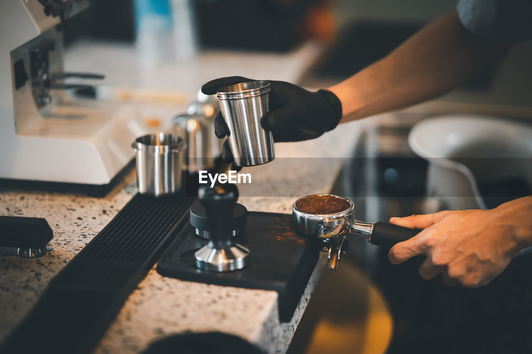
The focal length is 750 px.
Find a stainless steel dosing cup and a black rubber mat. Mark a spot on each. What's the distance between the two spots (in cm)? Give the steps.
Stainless steel dosing cup: pixel (247, 121), depth ≈ 81.9 cm
Black rubber mat: pixel (265, 259), depth ≈ 80.0 cm
Gap in the image plane ≈ 15.1 cm
Depth gap = 81.9 − 80.0 = 1.9 cm
Total distance = √(gap in the image plane² + depth gap²) = √(15.1² + 1.9²) = 15.2 cm
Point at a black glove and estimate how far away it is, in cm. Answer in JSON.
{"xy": [285, 112], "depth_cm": 86.1}
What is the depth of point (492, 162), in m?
1.217
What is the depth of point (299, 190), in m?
1.015
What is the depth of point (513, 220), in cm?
82.6
